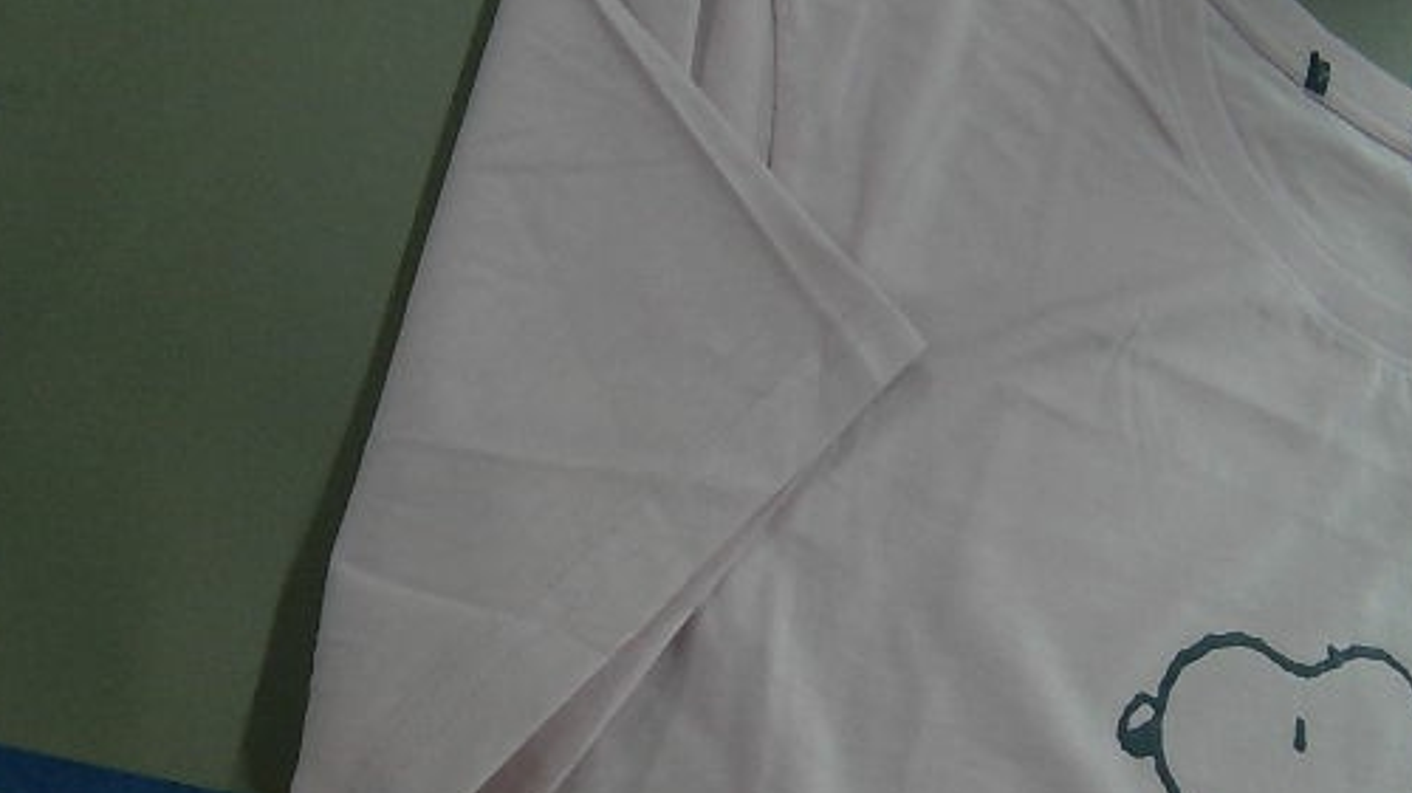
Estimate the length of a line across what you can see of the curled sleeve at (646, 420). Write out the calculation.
Physical size ≈ 9.2 cm
Edge pixels: (400, 347), (803, 468)
Size in the image = √((803 − 400)² + (468 − 347)²) = 421 px
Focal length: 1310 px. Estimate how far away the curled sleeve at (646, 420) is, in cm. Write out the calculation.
Distance = focal length × physical size ÷ size in the image = 1310 × 9.2 ÷ 421 = 28.6 cm
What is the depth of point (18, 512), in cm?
23.4
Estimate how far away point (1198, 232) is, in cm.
36.6
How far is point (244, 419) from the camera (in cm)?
25.3
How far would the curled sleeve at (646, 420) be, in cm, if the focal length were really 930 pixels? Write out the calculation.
Distance = focal length × physical size ÷ size in the image = 930 × 9.2 ÷ 421 = 20.3 cm
